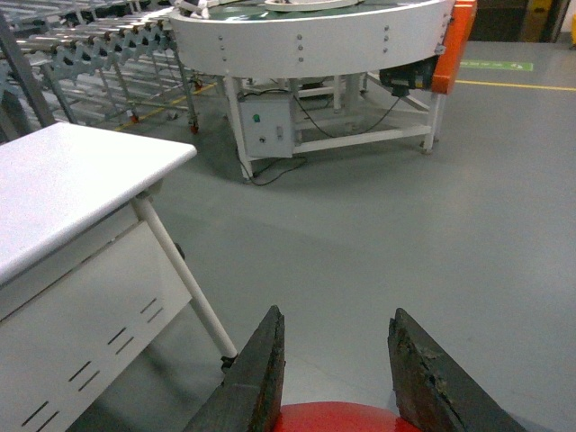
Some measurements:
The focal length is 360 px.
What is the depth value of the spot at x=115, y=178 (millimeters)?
678mm
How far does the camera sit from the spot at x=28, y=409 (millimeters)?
681mm
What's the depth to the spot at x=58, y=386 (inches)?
28.3in
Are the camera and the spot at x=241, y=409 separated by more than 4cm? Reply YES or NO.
YES
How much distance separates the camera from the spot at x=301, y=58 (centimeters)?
157.8cm
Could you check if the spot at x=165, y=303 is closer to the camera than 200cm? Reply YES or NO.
YES
